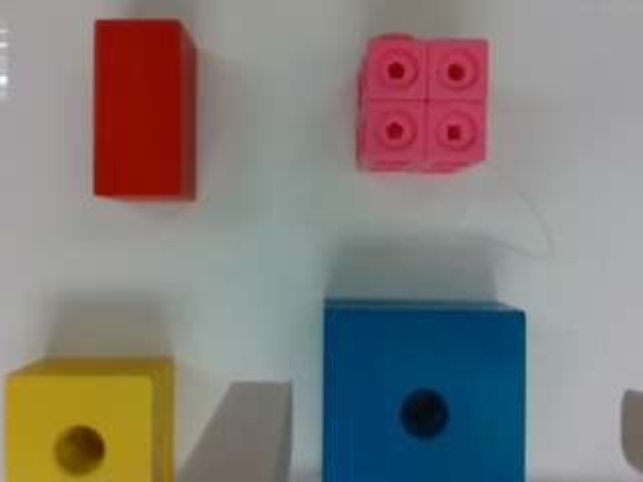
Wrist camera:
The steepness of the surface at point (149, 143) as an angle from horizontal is 1 degree.
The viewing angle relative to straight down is 1 degree.
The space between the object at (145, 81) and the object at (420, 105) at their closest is 0.06m.
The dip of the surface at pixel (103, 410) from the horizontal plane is 1 degree.
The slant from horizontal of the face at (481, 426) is 1 degree.
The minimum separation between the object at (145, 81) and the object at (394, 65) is 0.06m.
